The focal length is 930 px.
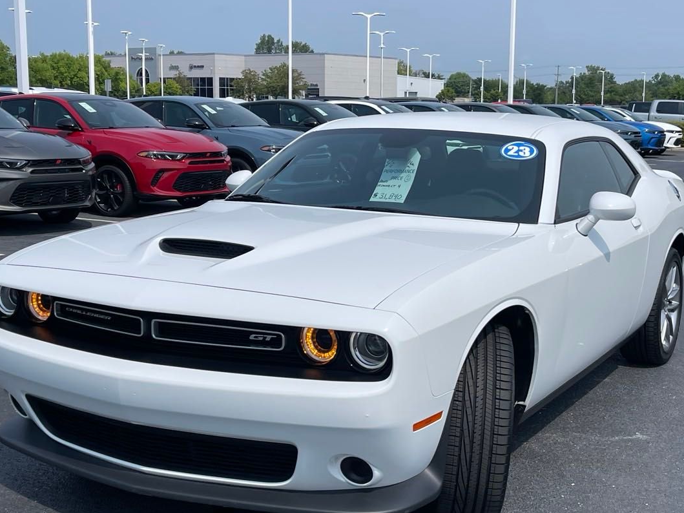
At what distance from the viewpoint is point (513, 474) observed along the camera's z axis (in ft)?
12.6

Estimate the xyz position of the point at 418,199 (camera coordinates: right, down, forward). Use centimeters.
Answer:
(34, -26, 417)

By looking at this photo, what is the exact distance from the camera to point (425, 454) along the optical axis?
2.91m

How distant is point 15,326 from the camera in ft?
11.1

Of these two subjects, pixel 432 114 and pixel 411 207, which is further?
pixel 432 114

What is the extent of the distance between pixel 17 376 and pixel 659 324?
3.59 metres

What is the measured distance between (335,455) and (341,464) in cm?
6

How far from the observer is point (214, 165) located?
40.1 ft

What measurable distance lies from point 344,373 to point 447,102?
1040 inches

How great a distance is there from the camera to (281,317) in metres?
2.80

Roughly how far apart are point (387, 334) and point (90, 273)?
1.11 meters

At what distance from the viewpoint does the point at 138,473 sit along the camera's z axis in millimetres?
3016

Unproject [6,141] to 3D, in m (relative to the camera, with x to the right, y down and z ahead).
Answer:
(-3.67, -1.25, 10.23)

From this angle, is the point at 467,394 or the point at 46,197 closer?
the point at 467,394

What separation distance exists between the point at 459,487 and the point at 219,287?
3.54ft

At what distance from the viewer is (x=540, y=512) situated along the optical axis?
3.49m

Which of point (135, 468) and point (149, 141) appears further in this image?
point (149, 141)

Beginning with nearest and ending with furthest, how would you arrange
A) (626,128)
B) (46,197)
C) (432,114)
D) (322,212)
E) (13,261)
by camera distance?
(13,261)
(322,212)
(432,114)
(46,197)
(626,128)

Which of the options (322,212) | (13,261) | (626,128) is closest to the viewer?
(13,261)

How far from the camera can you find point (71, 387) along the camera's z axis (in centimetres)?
304

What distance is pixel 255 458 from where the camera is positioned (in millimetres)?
2928

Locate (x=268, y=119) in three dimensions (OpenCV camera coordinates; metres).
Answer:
(-1.31, -2.44, 16.55)

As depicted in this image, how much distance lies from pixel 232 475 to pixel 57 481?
114 centimetres
